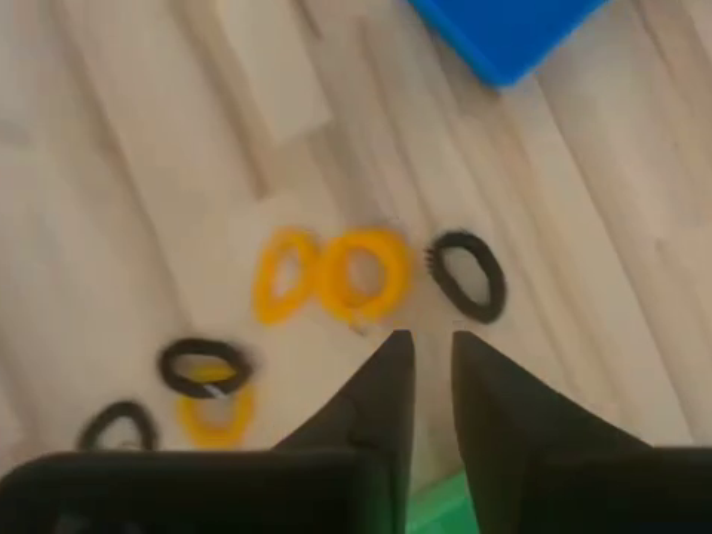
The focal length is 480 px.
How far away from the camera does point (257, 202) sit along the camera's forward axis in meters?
0.303

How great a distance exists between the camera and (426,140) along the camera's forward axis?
286 mm

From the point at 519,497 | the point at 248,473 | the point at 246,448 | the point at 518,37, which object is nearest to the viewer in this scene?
the point at 248,473

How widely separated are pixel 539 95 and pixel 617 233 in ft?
0.306

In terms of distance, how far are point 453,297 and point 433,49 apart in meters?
0.148

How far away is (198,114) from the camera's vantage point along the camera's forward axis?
308 millimetres

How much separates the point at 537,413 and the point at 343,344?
235 millimetres

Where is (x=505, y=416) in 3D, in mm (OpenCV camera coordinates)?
(22, 22, 69)

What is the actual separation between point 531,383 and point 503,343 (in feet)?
0.710

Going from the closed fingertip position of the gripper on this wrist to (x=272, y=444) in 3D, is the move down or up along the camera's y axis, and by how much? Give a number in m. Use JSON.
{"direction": "down", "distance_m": 0.092}

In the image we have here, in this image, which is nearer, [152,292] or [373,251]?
[373,251]

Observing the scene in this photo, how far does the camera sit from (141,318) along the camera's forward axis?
31.7 centimetres

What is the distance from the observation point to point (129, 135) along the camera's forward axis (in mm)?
316

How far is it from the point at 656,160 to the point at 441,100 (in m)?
0.130

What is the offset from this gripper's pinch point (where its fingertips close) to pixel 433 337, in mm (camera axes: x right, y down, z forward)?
(30, 23, 180)

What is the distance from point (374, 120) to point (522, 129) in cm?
8.8

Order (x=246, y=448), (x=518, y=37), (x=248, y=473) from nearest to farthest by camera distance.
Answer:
1. (x=248, y=473)
2. (x=518, y=37)
3. (x=246, y=448)

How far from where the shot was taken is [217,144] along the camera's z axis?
0.307 m

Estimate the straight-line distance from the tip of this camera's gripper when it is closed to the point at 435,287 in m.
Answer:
0.182

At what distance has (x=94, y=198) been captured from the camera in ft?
1.051

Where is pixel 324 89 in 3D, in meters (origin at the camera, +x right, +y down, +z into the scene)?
(-0.019, -0.108, 0.295)

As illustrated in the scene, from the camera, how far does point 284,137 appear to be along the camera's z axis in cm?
30.0

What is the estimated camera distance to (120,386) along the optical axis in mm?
320

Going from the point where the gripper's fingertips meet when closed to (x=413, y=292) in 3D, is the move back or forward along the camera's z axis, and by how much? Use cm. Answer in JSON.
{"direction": "forward", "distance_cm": 18.1}

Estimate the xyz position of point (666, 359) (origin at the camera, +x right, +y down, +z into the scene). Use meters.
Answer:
(0.183, 0.054, 0.268)

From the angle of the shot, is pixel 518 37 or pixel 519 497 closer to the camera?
pixel 519 497

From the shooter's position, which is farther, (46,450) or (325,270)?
(46,450)
